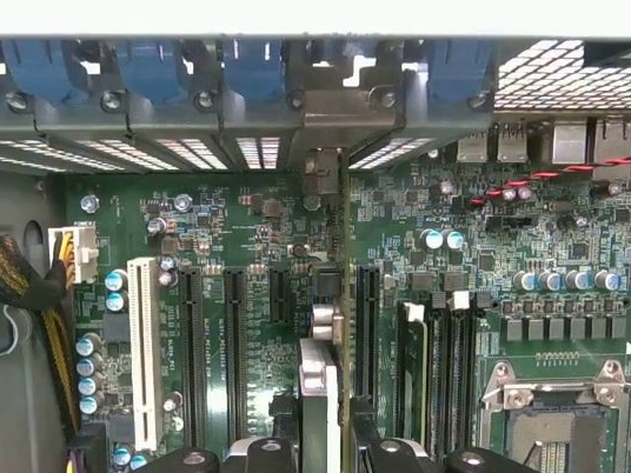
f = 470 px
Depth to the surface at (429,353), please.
22.0cm, roughly.

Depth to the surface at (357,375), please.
21.6cm, roughly.

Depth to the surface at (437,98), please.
10.3cm, roughly.

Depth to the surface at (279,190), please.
21.2cm, roughly.

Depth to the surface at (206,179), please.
20.9cm, roughly.

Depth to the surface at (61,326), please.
19.0cm, roughly.

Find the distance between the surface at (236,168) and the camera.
Its depth is about 19.3cm.

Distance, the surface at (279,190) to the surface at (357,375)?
About 9.4cm, straight-line.

